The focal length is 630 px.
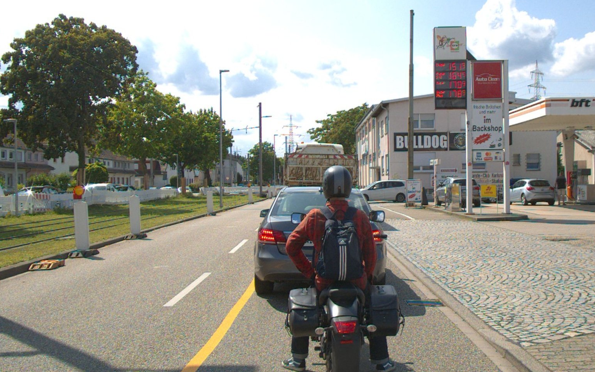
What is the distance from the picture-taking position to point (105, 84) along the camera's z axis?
42973mm

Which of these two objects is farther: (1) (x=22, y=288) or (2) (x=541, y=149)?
(2) (x=541, y=149)

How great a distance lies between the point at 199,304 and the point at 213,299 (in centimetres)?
31

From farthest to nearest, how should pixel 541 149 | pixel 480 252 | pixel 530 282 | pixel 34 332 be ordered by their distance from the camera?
pixel 541 149 > pixel 480 252 > pixel 530 282 > pixel 34 332

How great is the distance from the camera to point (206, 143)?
249ft

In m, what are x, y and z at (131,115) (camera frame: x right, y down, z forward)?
(-14.41, -5.85, 55.64)

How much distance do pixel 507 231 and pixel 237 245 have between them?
7651 millimetres

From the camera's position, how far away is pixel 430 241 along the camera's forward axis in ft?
52.5

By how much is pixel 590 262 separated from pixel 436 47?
15.8 metres

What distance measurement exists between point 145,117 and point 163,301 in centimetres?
4835

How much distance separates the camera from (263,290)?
344 inches

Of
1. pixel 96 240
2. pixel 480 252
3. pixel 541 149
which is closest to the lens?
pixel 480 252

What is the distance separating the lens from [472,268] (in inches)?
423

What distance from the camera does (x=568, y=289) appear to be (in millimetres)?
8397

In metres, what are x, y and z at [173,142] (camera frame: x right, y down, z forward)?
(-14.08, -4.68, 72.43)

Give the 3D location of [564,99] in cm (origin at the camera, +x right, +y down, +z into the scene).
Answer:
(1220, -375, 2797)

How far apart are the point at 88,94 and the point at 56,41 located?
11.7 ft

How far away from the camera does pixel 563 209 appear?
96.4 feet

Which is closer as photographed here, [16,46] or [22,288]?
[22,288]

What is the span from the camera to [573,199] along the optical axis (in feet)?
120

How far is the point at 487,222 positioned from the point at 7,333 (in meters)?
17.8

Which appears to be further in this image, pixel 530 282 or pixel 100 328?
pixel 530 282

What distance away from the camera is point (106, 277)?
36.3 ft
